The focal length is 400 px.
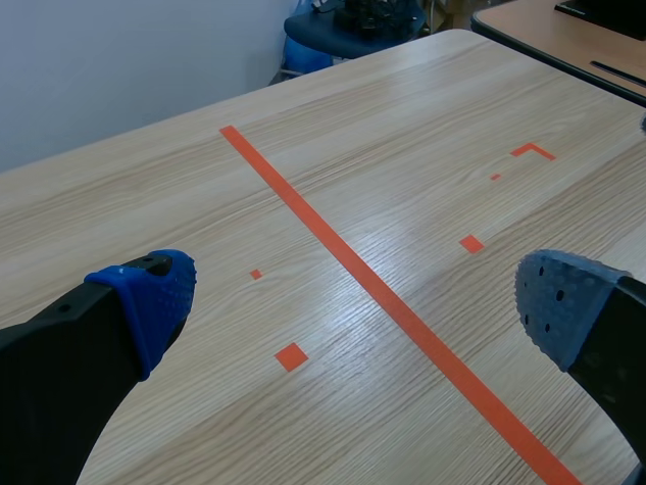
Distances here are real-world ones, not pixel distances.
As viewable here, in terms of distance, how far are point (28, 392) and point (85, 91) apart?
3.869ft

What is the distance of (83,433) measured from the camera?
7.4 cm

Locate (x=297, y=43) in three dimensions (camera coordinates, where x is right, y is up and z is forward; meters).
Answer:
(-0.104, 0.807, 1.636)

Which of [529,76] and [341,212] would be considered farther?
[529,76]

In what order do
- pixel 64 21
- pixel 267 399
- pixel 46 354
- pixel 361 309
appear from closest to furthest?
pixel 46 354, pixel 267 399, pixel 361 309, pixel 64 21

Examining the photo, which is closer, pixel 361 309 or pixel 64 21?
pixel 361 309

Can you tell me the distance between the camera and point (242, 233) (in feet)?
1.35

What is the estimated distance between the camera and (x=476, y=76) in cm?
64.7

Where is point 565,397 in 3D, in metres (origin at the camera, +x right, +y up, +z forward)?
(0.189, -0.121, 0.306)

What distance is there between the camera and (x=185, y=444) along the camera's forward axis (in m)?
0.28

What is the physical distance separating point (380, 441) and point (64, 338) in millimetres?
262

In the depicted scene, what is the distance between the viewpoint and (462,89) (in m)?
0.62

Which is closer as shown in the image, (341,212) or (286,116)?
(341,212)

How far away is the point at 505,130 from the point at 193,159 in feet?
1.36

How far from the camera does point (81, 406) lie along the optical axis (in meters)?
0.07

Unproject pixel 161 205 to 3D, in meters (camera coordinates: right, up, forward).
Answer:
(-0.175, 0.040, 0.436)

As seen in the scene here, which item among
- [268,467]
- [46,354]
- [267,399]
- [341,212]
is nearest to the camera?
[46,354]

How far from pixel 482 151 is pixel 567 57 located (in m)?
0.35

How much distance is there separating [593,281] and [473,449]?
0.25 metres

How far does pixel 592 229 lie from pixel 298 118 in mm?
380

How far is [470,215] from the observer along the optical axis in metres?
0.44

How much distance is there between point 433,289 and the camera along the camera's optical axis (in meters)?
0.37

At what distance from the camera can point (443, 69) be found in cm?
65.7
